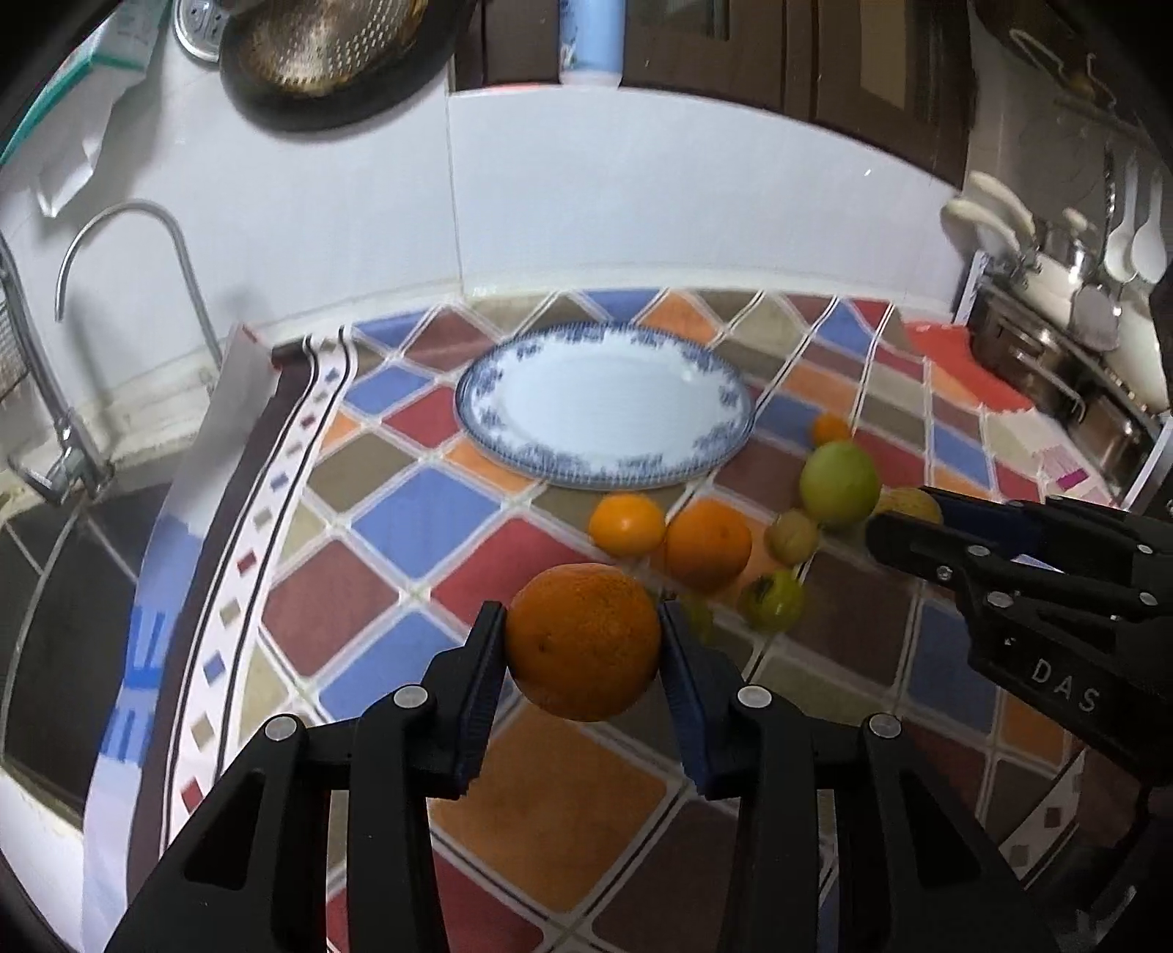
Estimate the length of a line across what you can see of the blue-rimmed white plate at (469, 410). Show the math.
Real size ~ 21.4 cm
Opposite edges: (454, 407), (753, 407)
Apparent size = 753 - 454 = 299 px
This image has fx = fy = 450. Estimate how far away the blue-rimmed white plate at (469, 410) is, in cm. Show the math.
Depth = focal length * real size / apparent size = 450 * 21.4 / 299 = 32.2 cm
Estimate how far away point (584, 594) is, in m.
0.10
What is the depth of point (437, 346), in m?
0.39
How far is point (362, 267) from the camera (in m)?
0.35
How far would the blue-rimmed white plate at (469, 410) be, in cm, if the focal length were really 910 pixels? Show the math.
Depth = focal length * real size / apparent size = 910 * 21.4 / 299 = 65.1 cm
